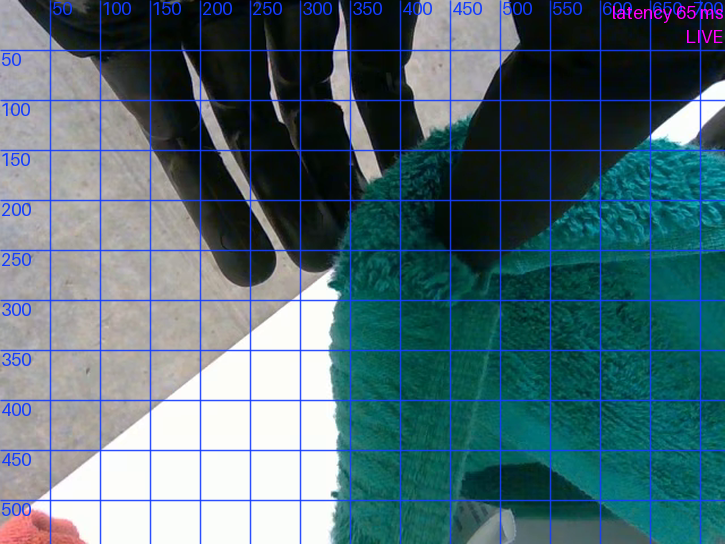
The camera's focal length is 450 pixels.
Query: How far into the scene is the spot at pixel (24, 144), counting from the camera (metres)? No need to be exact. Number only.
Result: 0.56
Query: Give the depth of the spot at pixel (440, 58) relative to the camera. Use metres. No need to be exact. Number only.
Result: 0.94
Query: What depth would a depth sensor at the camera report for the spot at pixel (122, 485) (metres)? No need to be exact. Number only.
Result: 0.48
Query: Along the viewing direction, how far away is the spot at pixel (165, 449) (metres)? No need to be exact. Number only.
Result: 0.51
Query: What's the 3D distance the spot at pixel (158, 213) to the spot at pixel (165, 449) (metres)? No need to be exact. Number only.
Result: 0.33
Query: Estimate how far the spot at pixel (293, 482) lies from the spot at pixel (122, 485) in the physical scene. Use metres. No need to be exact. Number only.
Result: 0.26
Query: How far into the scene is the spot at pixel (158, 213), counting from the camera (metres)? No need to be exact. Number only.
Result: 0.65
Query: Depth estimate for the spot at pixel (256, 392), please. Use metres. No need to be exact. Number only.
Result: 0.51
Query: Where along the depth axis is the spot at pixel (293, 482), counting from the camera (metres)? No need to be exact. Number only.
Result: 0.34
